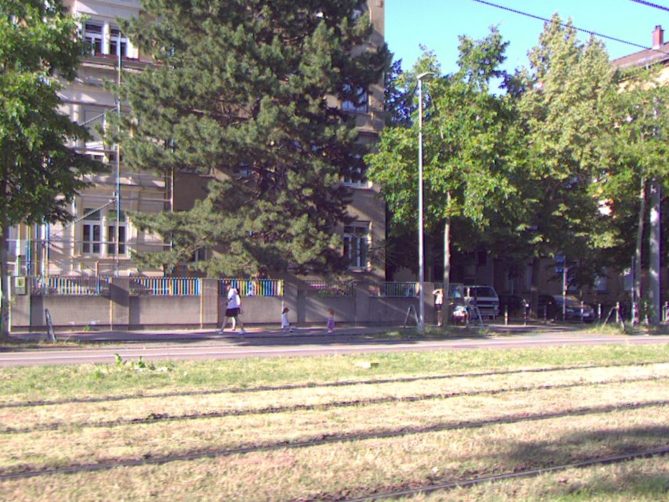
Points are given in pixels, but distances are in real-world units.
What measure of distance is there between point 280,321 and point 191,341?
638 cm

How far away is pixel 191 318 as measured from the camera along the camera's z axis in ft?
83.8

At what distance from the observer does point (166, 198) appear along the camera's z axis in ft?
111

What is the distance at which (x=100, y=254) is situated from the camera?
104 ft

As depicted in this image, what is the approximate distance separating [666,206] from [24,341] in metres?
34.6

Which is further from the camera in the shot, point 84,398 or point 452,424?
point 84,398

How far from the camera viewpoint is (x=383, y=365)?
39.8 ft

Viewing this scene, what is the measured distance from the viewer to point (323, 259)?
29.3 meters

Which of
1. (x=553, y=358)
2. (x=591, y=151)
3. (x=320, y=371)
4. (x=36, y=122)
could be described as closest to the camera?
(x=320, y=371)

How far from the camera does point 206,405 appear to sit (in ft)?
23.9

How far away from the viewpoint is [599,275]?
173ft

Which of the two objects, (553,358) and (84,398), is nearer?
(84,398)

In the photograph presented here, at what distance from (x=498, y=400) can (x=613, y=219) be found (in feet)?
122

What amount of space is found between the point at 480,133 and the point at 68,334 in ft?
48.9

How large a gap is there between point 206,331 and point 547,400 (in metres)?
15.9

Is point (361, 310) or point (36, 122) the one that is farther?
point (361, 310)

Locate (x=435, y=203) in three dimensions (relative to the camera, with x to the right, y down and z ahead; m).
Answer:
(3.52, -1.64, 26.44)

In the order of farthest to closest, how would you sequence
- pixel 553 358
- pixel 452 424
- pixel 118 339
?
pixel 118 339, pixel 553 358, pixel 452 424

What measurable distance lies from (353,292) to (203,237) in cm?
697

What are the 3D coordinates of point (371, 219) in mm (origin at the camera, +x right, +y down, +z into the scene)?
(1890, -1682, 40386)

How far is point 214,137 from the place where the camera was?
25950 mm

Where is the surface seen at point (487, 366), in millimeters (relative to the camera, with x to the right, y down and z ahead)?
(2423, 1813, 11855)

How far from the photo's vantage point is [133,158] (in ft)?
87.6
